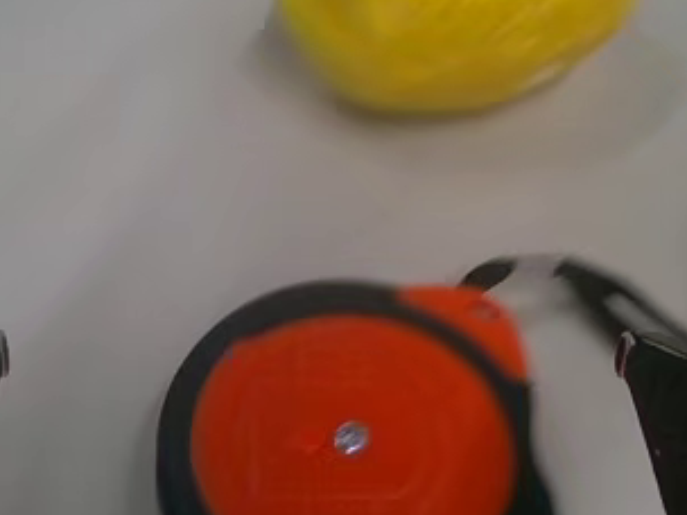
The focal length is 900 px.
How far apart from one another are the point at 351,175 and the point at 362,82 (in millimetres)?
23

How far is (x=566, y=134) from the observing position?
0.208 meters

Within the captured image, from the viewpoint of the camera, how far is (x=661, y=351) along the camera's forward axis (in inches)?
3.80

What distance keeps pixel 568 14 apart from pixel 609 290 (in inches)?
2.19

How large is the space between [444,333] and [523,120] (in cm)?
8.8

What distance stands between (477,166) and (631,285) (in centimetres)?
4.2

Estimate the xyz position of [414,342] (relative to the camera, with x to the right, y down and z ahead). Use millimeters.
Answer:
(10, 13, 134)

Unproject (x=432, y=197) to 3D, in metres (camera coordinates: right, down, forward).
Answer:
(0.019, -0.013, 0.197)

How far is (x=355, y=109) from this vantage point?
209 mm

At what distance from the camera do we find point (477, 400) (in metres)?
0.130

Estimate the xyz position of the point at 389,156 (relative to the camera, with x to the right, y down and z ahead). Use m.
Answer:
(0.010, -0.022, 0.203)

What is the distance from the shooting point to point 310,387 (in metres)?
0.129

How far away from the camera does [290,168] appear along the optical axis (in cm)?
20.0

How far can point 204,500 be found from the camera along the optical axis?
0.399ft

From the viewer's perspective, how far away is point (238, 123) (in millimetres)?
206

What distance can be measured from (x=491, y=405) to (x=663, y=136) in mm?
106

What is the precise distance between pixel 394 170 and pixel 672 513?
118mm

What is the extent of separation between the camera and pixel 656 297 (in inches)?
7.24
